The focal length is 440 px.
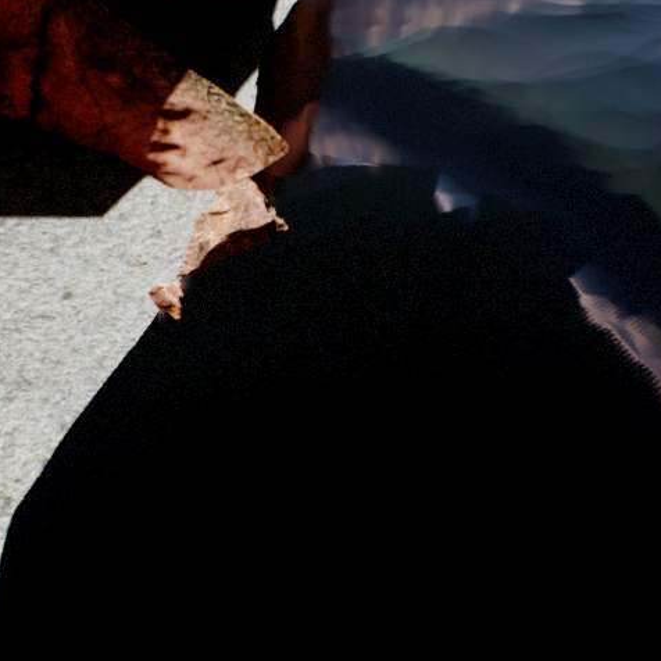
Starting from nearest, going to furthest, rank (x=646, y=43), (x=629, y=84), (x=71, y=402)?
(x=71, y=402), (x=629, y=84), (x=646, y=43)

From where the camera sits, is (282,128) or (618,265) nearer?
(618,265)

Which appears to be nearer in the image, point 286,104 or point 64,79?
point 64,79

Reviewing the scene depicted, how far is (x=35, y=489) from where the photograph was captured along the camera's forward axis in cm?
671

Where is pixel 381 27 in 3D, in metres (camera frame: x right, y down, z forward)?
(1.83, -11.50, 16.79)

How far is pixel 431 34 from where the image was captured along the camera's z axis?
16.3m

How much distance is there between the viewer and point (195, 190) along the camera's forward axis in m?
10.8

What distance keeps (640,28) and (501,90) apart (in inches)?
274

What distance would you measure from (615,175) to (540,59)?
6394 millimetres

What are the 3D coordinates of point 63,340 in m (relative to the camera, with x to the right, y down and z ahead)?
(-5.07, 0.19, 8.00)

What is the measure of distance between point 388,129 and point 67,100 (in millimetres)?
8355

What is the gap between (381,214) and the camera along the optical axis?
10565mm

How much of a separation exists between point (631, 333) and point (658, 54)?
12.2 meters

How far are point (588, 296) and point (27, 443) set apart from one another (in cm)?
1055

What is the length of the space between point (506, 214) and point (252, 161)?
6470 mm

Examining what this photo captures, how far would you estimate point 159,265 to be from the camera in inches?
371

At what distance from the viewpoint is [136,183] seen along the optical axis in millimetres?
10299

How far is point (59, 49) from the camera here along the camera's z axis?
32.8ft

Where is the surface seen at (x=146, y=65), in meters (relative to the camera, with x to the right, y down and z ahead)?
(-4.87, -6.96, 11.18)

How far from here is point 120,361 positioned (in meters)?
8.14

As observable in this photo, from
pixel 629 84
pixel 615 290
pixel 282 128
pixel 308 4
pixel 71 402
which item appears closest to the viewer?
pixel 71 402

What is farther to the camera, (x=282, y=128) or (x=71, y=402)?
(x=282, y=128)

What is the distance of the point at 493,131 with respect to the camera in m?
12.6
